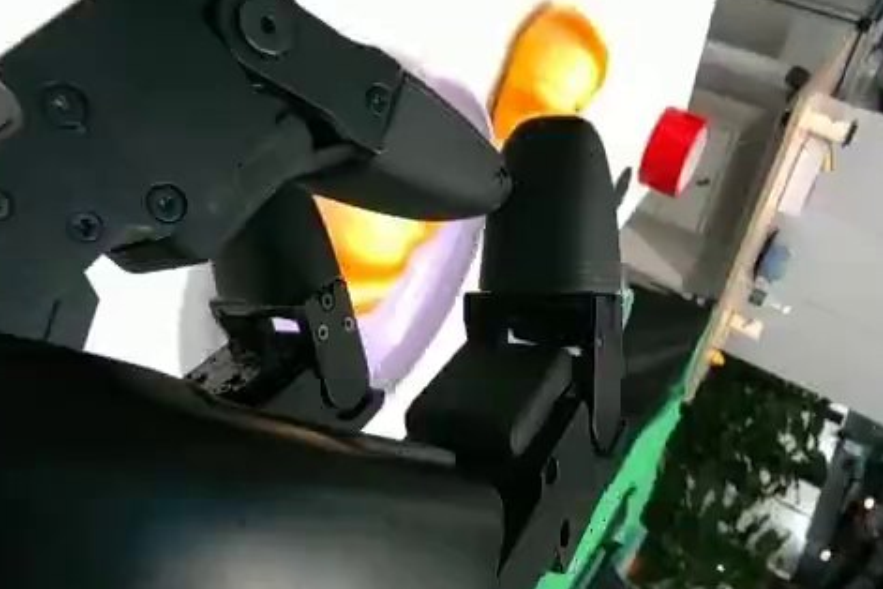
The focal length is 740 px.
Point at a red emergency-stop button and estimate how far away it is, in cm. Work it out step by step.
Location: (673, 152)
Edge pixels: (653, 190), (690, 112)
Size in pixels = sqrt((690 - 653)^2 + (190 - 112)^2) = 86 px
Actual size: about 9.4 cm
Distance = focal length * actual size / size in pixels = 740 * 9.4 / 86 = 80.9 cm
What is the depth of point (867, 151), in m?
2.201
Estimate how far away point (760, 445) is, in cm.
458.4
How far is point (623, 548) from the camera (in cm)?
157.9
